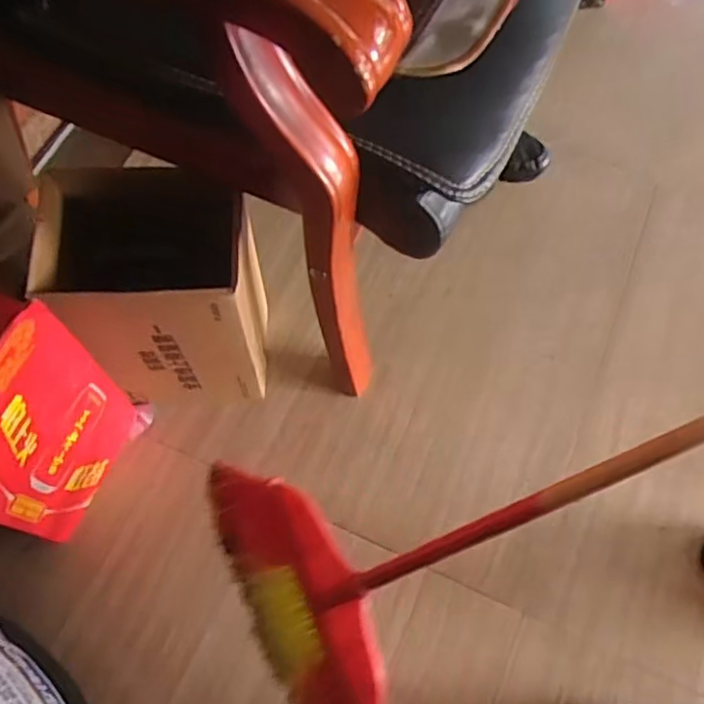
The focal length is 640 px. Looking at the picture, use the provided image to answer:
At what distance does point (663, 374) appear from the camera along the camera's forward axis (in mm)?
1015

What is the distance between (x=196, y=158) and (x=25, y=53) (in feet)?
0.57

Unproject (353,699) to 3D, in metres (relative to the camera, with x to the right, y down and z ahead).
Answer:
(0.002, 0.385, 0.705)

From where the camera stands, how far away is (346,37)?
0.40m

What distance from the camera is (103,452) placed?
0.91m

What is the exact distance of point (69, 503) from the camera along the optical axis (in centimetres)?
79.2

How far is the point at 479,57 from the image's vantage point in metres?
0.59

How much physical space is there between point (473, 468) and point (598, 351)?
29.3cm

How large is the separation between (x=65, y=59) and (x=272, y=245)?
1.229 ft

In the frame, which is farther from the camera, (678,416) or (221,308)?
(678,416)

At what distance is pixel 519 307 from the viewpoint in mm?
1040

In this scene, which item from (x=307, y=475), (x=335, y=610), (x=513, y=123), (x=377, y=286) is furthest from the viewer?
(x=377, y=286)

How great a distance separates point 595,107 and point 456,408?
631 mm

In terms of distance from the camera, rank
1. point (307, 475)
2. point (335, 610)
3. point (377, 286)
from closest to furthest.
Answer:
point (335, 610) → point (307, 475) → point (377, 286)

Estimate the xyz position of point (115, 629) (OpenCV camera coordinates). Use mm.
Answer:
(-306, 359, 824)

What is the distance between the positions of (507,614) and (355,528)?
0.777 feet

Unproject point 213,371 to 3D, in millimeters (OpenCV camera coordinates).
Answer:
(-182, 26, 833)

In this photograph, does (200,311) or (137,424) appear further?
(137,424)

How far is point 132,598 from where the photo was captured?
844mm

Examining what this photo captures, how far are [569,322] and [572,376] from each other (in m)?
0.09

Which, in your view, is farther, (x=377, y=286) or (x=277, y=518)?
(x=377, y=286)

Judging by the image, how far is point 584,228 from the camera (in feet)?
3.60

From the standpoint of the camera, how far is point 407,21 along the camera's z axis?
440mm
